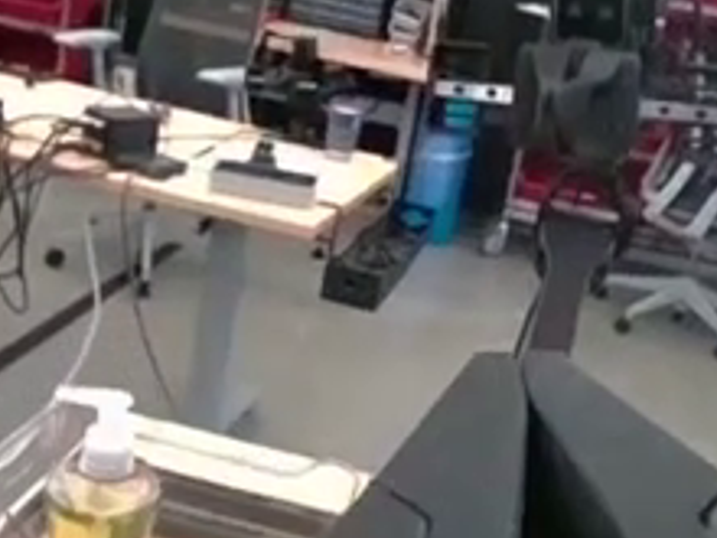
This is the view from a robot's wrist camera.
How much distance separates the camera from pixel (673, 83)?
Around 62.5 centimeters
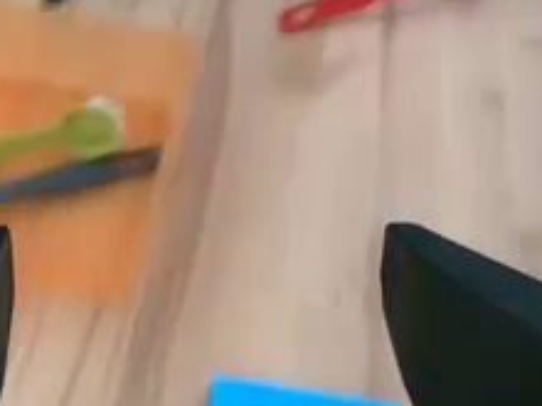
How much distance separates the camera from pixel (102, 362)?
Around 47.2 centimeters
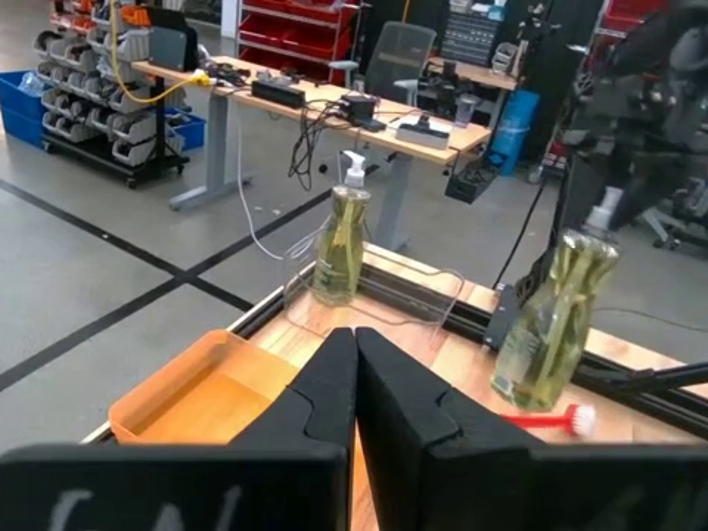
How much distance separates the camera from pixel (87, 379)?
Around 160.1 centimeters
